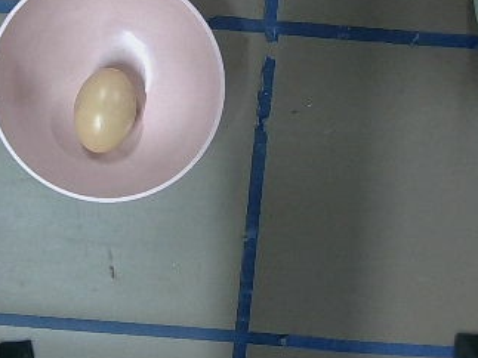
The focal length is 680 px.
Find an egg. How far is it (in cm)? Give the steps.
Pixel: (104, 107)
Edge pixels: (105, 68), (105, 151)
Size in pixels = 151 − 68 = 83 px
Real size ≈ 5.7 cm
Distance = focal length × real size / size in pixels = 680 × 5.7 / 83 = 46.7 cm
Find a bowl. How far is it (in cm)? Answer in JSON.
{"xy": [91, 19], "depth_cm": 48.3}
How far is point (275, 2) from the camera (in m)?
0.488
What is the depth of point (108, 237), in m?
0.515
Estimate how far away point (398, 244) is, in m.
0.514
